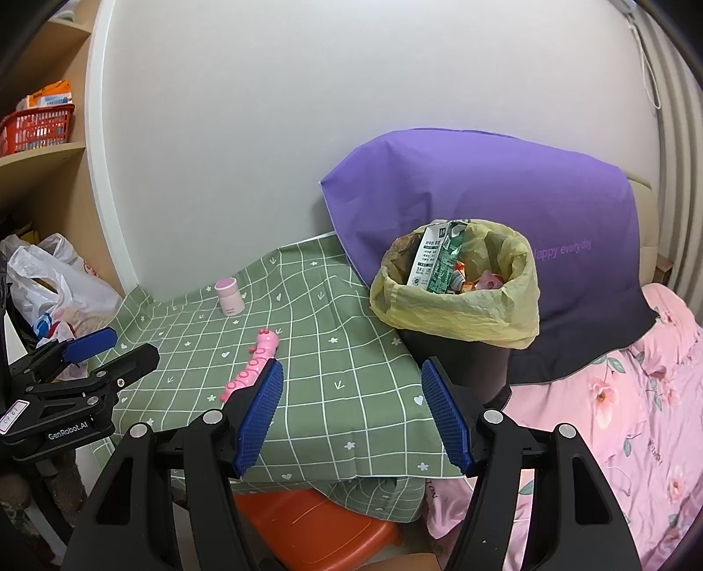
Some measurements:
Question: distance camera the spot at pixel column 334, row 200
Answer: 48 centimeters

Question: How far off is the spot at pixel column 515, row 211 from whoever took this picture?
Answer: 45 centimeters

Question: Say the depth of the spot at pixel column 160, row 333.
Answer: 46 centimeters

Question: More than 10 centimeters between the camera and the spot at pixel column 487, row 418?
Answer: no

